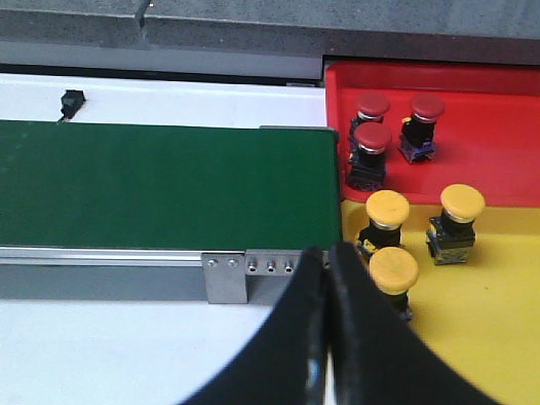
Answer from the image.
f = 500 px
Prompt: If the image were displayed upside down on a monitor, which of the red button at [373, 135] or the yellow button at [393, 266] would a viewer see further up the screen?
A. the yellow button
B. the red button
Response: A.

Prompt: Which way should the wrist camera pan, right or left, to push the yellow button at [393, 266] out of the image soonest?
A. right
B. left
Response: B.

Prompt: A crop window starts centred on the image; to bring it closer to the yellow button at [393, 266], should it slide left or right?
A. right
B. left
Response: A.

